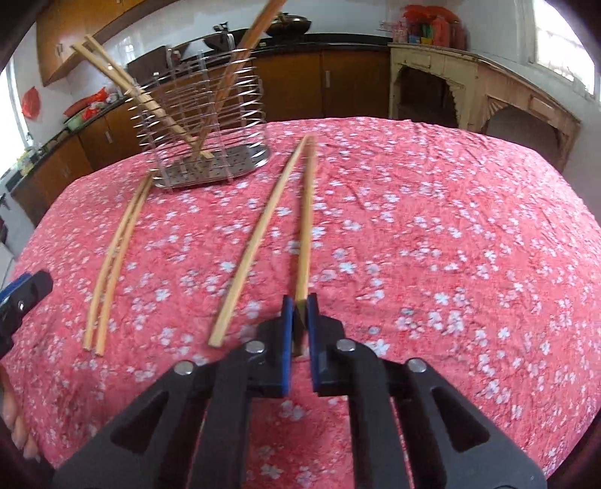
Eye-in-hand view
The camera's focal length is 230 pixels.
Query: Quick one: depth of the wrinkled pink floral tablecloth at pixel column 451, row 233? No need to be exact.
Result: 150mm.
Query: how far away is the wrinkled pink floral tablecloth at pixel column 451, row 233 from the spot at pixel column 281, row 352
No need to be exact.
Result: 151mm.
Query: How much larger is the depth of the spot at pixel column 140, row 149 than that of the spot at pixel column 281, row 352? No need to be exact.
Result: 1135mm.
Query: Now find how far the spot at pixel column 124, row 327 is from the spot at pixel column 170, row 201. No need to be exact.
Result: 136mm.
